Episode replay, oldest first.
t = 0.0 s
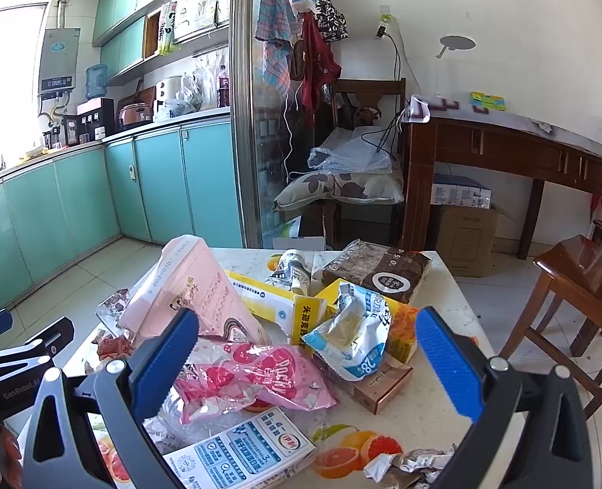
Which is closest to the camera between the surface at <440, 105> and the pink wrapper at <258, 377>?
Looks like the pink wrapper at <258, 377>.
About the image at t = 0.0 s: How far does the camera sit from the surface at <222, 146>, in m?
1.080 metres or so.
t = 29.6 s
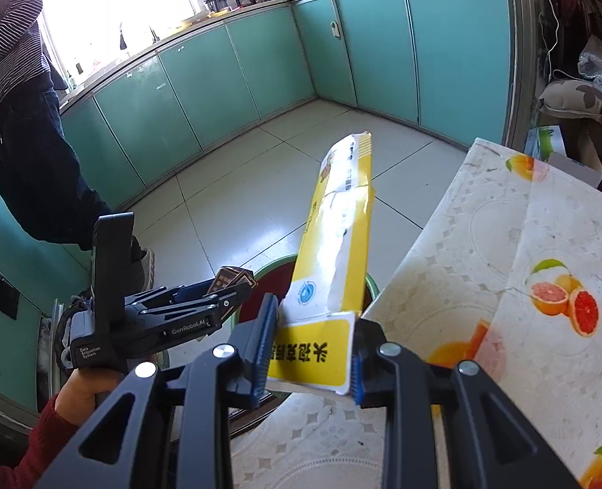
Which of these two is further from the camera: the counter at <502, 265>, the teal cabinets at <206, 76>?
The teal cabinets is farther.
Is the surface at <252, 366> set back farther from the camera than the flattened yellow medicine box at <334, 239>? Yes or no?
No.
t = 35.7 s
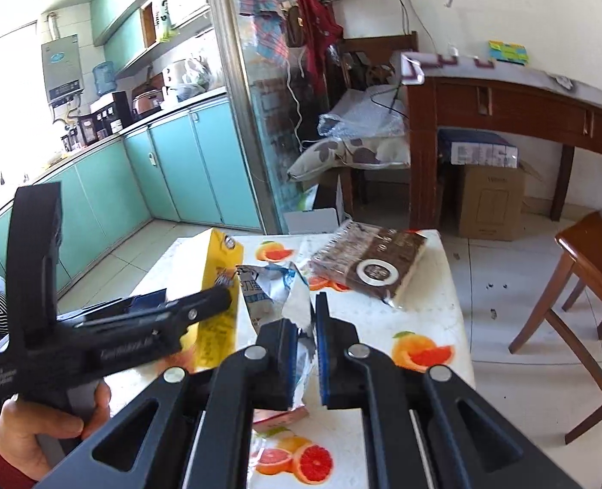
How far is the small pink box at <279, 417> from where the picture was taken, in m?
The camera is 0.211 metres from the small pink box at <279, 417>.
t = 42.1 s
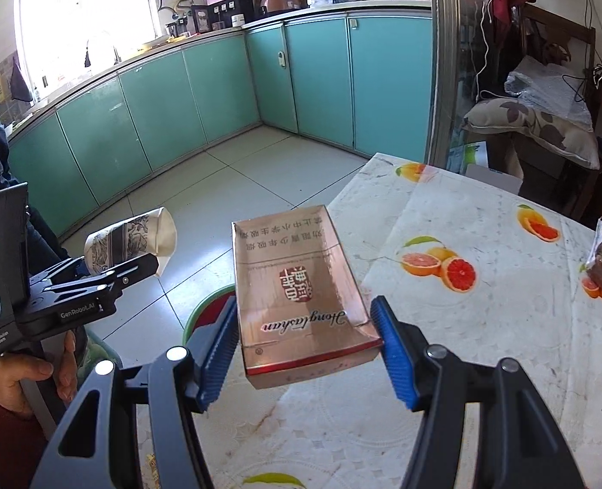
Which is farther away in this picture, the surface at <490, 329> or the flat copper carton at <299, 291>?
The surface at <490, 329> is more distant.
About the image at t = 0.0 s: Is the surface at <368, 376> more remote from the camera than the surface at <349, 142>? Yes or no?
No.
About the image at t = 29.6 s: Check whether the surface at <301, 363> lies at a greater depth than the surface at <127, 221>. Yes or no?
No.
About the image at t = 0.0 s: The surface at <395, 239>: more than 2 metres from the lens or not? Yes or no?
No.
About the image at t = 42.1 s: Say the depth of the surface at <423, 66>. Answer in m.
That's 0.704 metres.
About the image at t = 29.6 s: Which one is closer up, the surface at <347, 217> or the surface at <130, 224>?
The surface at <347, 217> is in front.
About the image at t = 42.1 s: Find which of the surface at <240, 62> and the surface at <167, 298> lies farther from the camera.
The surface at <240, 62> is the more distant one.
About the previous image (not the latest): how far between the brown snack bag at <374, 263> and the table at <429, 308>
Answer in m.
About 0.096 metres.
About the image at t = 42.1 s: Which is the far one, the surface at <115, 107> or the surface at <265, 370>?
The surface at <115, 107>, it's more distant.
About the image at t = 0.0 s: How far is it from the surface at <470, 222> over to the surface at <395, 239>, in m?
approx 0.432 metres
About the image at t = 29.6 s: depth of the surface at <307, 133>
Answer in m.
1.299 metres.
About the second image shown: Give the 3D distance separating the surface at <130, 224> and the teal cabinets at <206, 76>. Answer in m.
About 1.422 metres, straight-line.
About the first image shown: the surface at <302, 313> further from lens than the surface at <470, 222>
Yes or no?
No.
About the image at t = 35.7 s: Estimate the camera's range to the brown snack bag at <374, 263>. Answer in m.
Close to 0.341 metres.
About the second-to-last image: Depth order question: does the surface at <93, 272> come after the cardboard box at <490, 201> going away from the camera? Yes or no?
Yes.
